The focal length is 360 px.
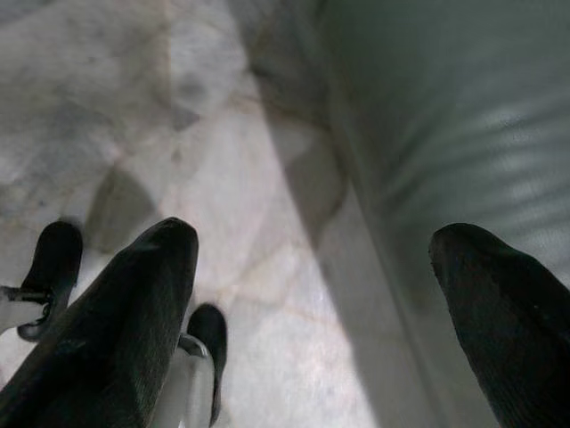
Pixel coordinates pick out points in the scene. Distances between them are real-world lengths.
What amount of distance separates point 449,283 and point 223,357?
59.7cm

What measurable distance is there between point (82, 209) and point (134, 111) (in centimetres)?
20.2

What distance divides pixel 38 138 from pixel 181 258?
0.710 metres

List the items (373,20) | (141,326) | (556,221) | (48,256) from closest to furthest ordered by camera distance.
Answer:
(141,326) < (556,221) < (373,20) < (48,256)

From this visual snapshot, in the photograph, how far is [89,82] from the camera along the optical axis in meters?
0.668

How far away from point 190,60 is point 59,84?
0.239m

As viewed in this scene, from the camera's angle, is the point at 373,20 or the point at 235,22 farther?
the point at 235,22

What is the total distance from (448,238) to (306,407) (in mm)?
659

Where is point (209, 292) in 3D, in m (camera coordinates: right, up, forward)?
(-0.131, -0.152, 0.655)

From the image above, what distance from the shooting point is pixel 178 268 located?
0.280ft

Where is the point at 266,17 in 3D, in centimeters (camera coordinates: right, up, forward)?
(-3.1, 37.6, 71.4)

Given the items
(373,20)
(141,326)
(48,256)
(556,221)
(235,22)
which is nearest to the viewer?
(141,326)

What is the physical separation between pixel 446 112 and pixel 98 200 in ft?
1.974

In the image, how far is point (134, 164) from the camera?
66.3 centimetres

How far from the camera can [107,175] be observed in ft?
2.154

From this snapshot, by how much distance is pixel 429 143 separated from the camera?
25.3cm

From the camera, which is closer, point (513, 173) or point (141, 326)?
point (141, 326)

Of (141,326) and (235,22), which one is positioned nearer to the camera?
(141,326)

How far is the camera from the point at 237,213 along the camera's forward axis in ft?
2.211

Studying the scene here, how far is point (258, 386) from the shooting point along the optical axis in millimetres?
648

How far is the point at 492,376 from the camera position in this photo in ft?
0.245

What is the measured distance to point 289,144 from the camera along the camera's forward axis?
696 mm

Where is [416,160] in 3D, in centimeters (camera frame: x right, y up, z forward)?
(9.6, 3.4, 26.1)
